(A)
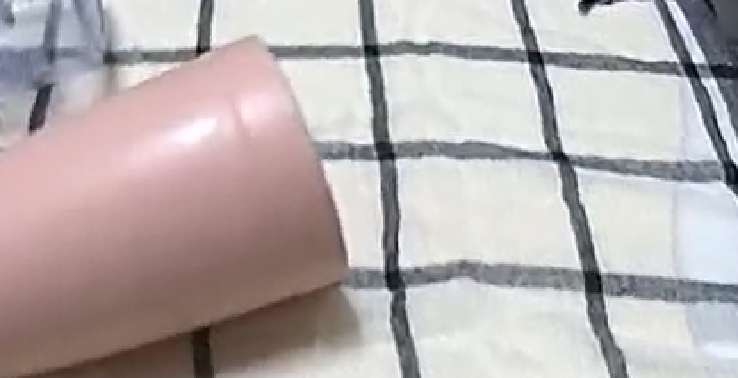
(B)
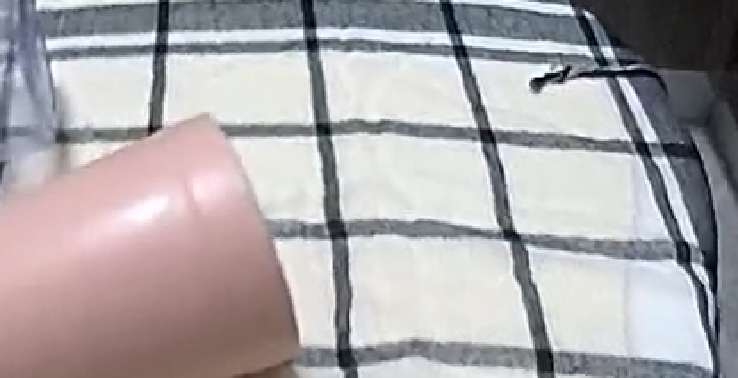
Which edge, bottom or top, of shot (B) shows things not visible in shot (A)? top
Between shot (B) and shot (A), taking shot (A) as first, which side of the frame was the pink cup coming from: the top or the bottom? the top
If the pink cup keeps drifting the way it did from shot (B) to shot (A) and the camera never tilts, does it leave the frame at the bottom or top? top
